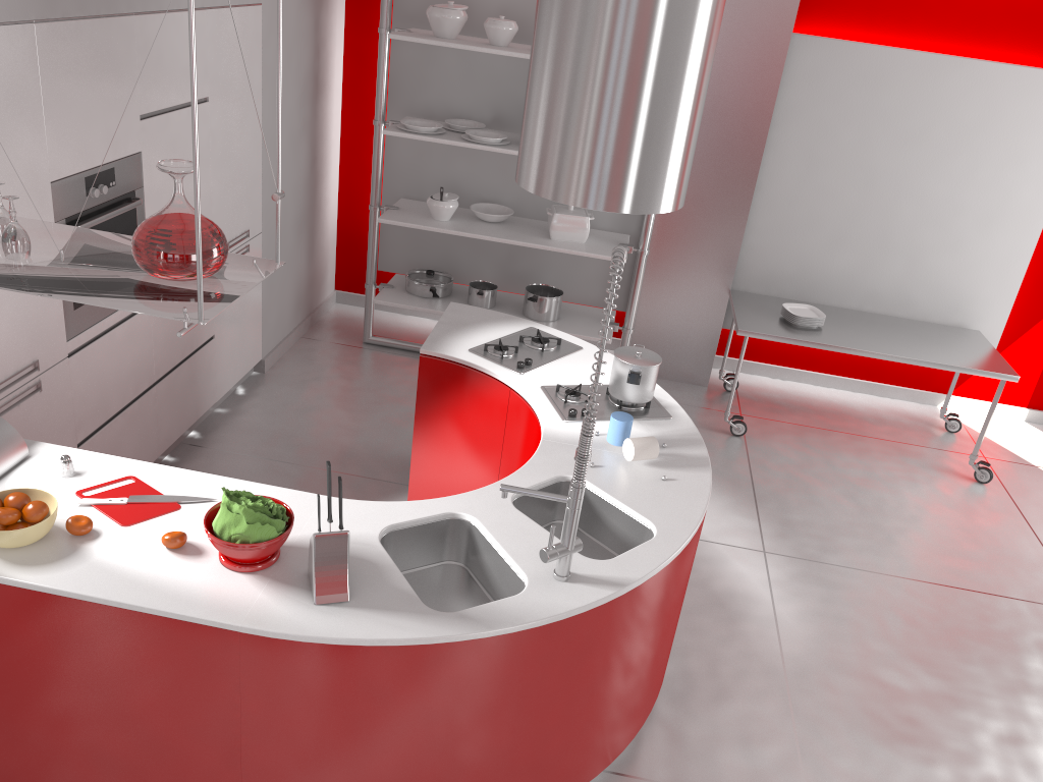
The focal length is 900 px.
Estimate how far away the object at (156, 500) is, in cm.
258.6
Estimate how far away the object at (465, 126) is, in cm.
538.4
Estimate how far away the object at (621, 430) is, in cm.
322.3
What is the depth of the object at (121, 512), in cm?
257.7
